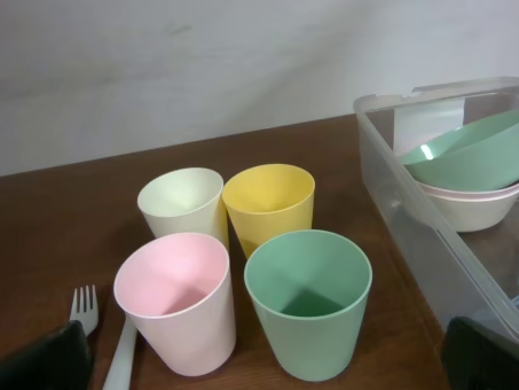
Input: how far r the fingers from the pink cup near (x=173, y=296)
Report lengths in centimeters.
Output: 20.9 cm.
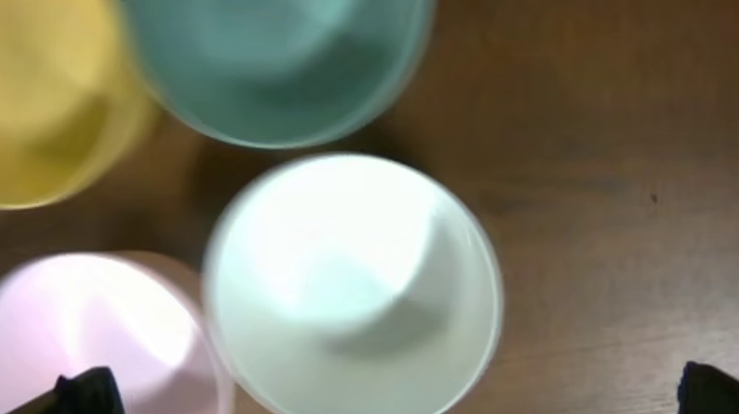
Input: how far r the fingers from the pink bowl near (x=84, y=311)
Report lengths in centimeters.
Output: 25.1 cm.
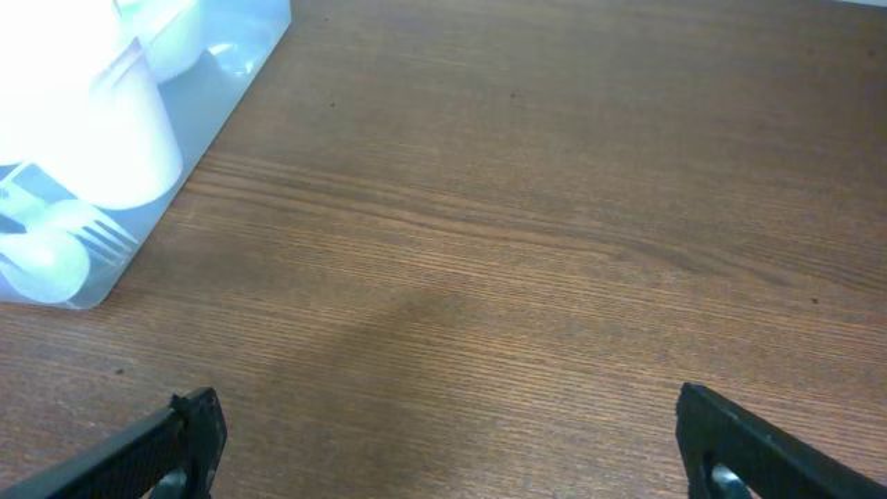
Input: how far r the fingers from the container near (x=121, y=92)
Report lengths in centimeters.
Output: 20.9 cm.
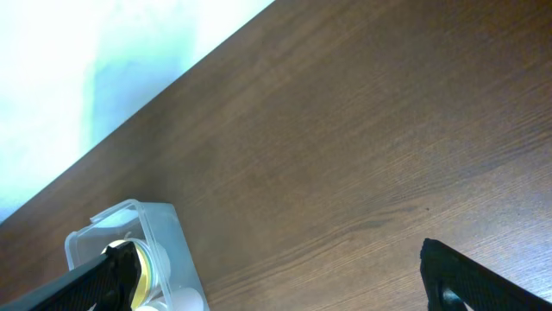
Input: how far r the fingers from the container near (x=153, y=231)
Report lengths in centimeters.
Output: 40.5 cm.
